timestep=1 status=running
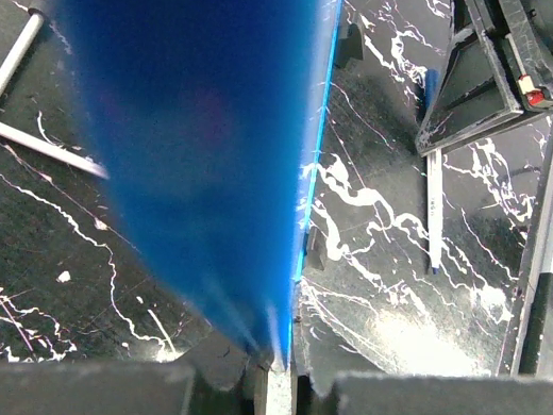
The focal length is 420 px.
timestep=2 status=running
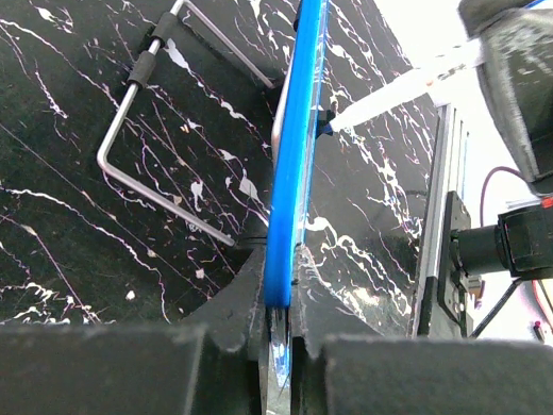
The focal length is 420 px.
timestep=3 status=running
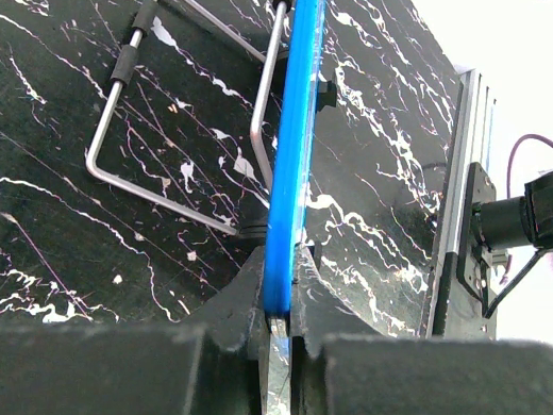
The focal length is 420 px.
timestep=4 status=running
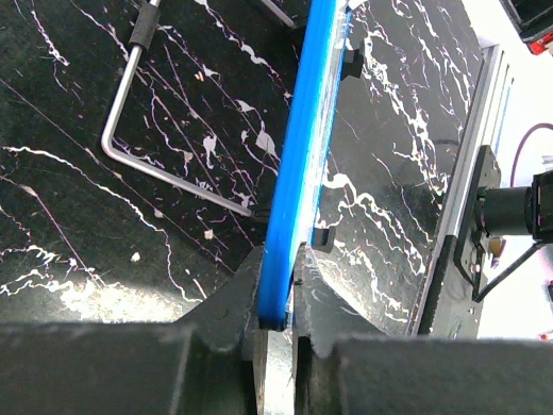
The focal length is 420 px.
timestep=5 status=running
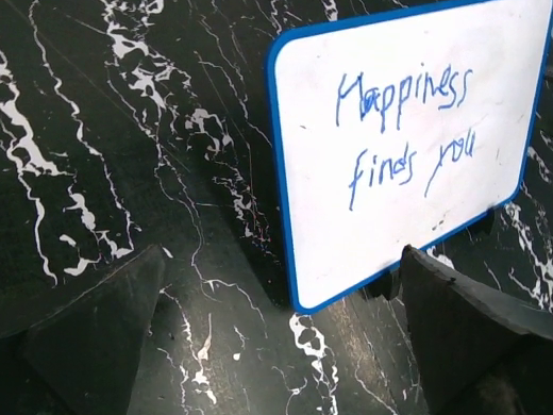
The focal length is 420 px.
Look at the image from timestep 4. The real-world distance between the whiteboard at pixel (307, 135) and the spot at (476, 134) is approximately 21.0 inches.
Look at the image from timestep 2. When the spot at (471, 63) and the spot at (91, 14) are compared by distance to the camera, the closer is the spot at (471, 63).
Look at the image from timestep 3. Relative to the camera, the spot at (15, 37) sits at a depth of 8.7 inches.
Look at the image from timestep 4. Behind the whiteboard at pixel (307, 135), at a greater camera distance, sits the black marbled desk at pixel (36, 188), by 2.9 inches.
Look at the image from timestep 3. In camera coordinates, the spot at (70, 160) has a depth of 8.9 inches.
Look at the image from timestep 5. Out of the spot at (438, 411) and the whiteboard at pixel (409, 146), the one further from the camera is the whiteboard at pixel (409, 146).
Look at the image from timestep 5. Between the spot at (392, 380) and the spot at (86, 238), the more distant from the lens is the spot at (392, 380).
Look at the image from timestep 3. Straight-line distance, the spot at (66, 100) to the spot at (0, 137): 1.6 inches.
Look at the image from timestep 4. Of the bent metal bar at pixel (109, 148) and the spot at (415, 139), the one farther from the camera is the spot at (415, 139).
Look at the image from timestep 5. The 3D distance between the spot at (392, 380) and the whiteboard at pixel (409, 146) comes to 8.1 inches.
